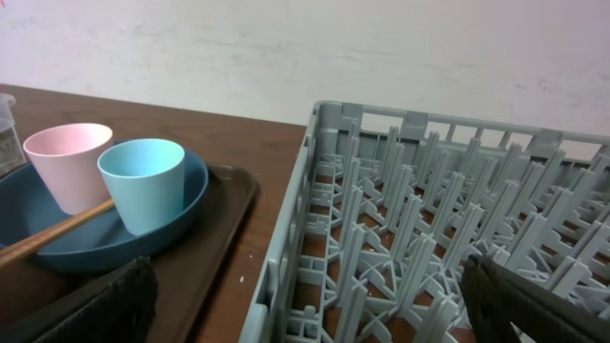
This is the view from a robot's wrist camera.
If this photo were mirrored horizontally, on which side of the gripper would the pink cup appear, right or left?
right
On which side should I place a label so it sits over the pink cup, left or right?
left
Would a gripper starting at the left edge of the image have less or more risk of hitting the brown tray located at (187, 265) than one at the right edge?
more
